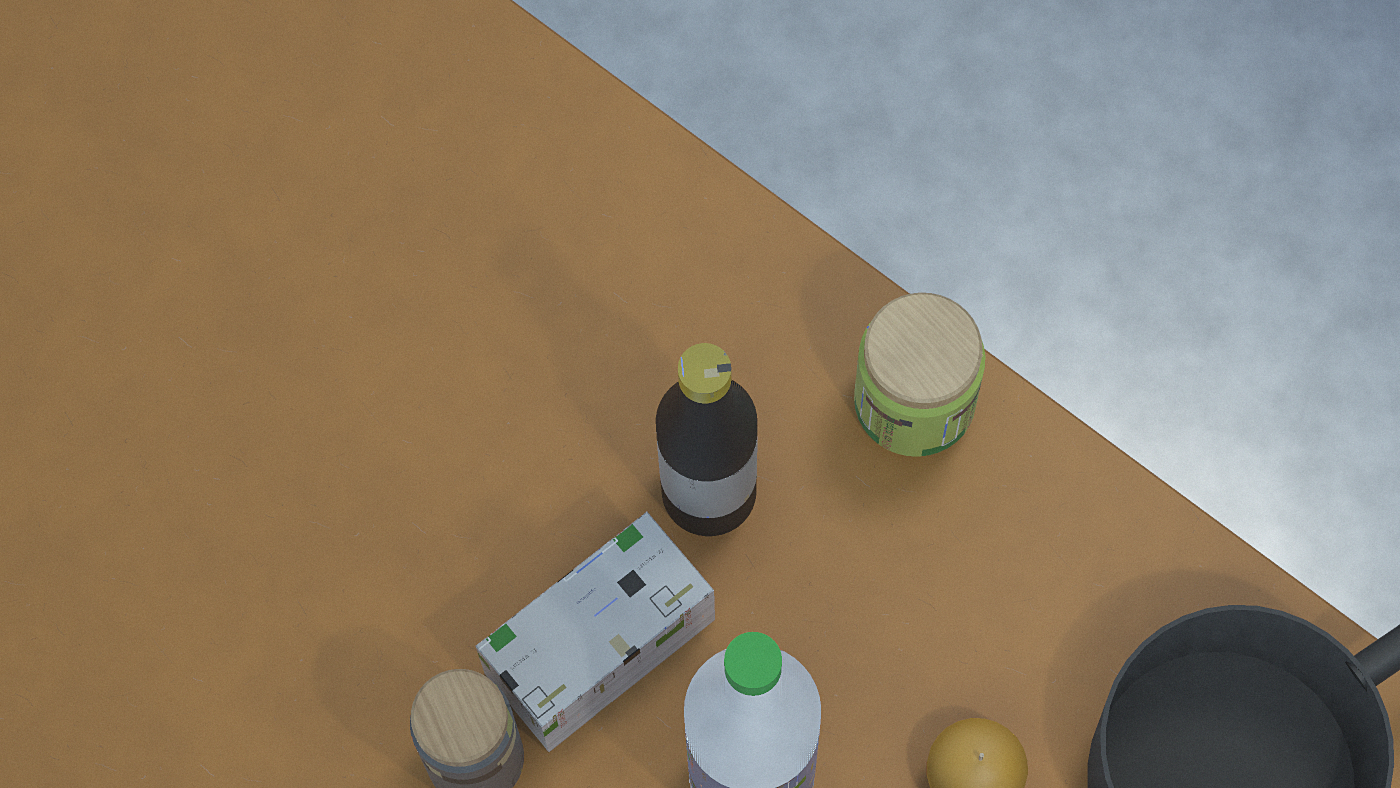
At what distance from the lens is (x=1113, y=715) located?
1.850 m

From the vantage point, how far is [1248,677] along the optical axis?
73.11 inches

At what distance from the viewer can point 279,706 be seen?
6.115 feet

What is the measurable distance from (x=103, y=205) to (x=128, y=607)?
0.274m

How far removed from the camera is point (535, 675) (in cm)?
179.5

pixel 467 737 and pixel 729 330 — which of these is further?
pixel 729 330

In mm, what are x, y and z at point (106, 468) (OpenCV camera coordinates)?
(-377, 47, 1916)

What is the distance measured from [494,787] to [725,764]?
207mm

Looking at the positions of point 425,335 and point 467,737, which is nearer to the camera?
point 467,737

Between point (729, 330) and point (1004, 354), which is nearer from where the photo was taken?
point (729, 330)

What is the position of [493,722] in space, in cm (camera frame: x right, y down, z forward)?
(-11.9, 18.9, 173.5)

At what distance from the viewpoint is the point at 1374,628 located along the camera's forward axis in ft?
9.066

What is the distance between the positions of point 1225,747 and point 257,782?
59.2 centimetres

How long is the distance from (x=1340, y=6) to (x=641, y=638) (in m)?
1.443

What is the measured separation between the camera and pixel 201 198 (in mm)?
1976

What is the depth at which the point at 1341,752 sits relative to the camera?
1841 mm

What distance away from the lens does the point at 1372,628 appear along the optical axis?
108.79 inches

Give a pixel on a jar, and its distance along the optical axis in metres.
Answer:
[919, 374], 1.820 metres
